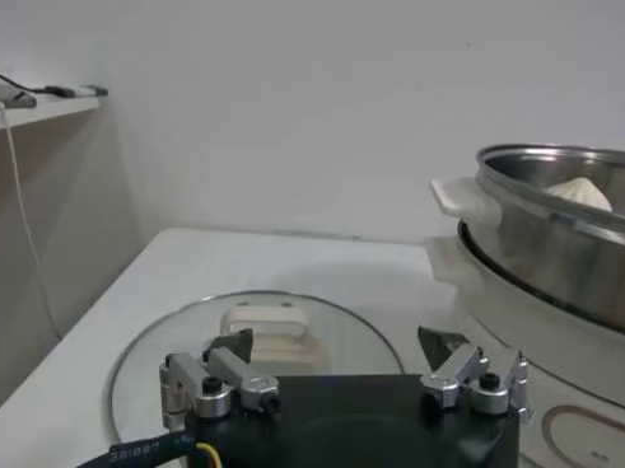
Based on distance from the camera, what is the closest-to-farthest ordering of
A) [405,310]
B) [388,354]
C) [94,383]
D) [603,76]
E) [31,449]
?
[31,449]
[94,383]
[388,354]
[405,310]
[603,76]

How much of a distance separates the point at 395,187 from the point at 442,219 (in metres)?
0.103

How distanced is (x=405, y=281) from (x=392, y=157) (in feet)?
0.679

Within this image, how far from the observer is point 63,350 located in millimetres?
419

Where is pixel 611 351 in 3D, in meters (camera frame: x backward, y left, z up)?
(-0.264, -0.192, -0.076)

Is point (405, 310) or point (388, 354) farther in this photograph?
point (405, 310)

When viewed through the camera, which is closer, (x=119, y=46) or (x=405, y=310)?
(x=405, y=310)

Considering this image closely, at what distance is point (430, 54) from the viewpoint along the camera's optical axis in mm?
615

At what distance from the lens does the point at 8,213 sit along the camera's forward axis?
0.726 meters

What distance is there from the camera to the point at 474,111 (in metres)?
0.645

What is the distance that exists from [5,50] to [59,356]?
50.7 centimetres

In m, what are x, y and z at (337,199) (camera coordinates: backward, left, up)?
(-0.710, -0.043, 0.059)

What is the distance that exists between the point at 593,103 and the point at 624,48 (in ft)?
0.260

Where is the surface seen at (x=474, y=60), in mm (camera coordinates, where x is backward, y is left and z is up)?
(-615, -239, 256)

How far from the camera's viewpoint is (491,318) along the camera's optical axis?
33.7cm

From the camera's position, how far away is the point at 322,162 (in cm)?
68.6

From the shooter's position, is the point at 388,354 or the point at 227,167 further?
the point at 227,167

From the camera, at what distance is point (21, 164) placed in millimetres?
698

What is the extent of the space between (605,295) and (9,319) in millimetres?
962

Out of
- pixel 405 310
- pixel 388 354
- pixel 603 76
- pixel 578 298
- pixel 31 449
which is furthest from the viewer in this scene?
pixel 603 76

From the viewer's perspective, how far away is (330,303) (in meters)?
0.531

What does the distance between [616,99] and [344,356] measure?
57.5 centimetres

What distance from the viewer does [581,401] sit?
28.4 cm
